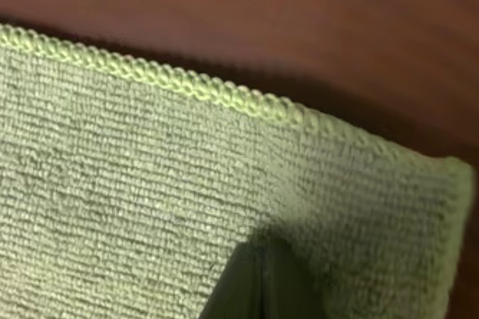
Aligning with the cloth @ x=46, y=174. Lateral correction? Vertical correction?
left: 4.7 cm, then up: 1.4 cm
How far away along the pointing direction is the cloth @ x=46, y=174 from the gripper fingertips?
1.5 cm
